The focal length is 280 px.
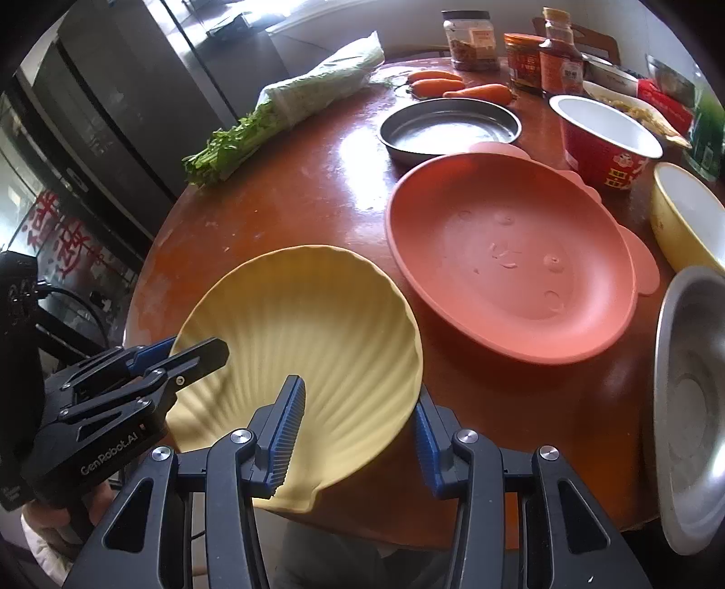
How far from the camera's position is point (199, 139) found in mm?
728

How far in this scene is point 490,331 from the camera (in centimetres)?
11.4

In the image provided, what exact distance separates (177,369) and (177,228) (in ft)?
0.937

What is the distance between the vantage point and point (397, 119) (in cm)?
25.0

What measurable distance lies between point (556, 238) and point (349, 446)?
0.167 m

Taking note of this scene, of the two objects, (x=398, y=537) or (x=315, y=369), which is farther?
(x=315, y=369)

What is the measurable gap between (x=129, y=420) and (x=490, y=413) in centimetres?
15.6

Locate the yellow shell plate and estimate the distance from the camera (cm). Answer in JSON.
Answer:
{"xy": [308, 335], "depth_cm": 15.6}

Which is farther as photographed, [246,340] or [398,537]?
[246,340]

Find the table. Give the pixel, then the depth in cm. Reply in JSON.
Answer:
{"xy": [295, 190], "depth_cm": 25.5}

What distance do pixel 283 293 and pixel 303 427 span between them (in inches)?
3.12

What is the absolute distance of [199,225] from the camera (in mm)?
294

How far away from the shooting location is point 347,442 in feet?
0.381

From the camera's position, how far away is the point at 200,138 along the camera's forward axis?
0.723m

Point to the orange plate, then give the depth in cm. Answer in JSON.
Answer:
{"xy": [507, 258], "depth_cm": 14.5}

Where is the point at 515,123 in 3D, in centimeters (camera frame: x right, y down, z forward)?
(14.8, -17.5, 18.8)

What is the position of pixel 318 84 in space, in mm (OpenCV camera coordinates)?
(-59, -342, 321)

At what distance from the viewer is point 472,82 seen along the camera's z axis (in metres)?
0.316

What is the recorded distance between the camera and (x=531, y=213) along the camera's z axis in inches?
5.96

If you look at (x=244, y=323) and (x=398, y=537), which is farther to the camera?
(x=244, y=323)
